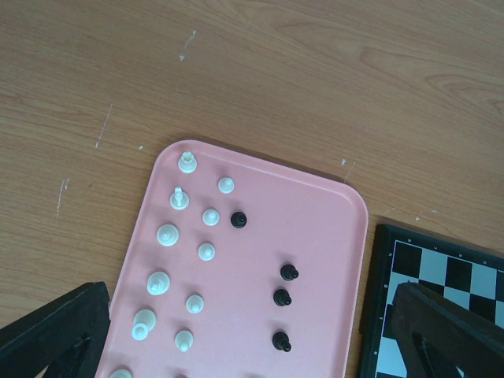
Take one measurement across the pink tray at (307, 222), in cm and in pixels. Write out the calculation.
Physical span ~ 22.3 cm
Edges: (126, 255), (356, 295)
Apparent span = sqrt((356 - 126)**2 + (295 - 255)**2) = 233 px
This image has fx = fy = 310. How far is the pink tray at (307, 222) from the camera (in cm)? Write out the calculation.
Distance = focal length * physical span / apparent span = 310 * 22.3 / 233 = 29.7 cm
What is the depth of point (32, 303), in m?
0.26
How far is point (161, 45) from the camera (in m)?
0.32
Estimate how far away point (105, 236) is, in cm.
27.7
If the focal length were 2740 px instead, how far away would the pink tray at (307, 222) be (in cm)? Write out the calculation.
Distance = focal length * physical span / apparent span = 2740 * 22.3 / 233 = 262.2 cm
